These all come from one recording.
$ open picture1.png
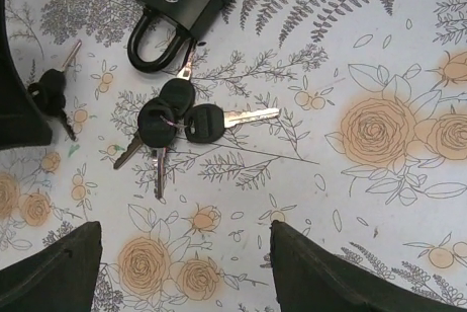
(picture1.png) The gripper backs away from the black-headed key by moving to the right.
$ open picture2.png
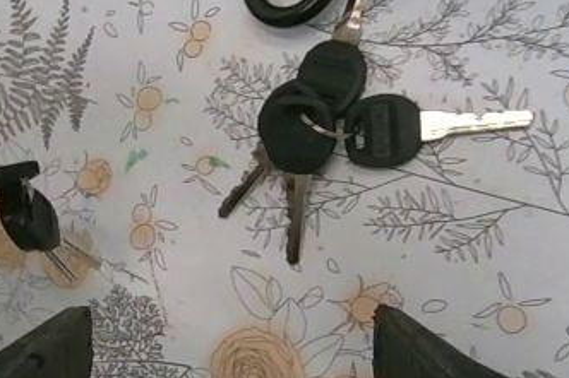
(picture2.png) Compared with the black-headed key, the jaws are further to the left in the image.
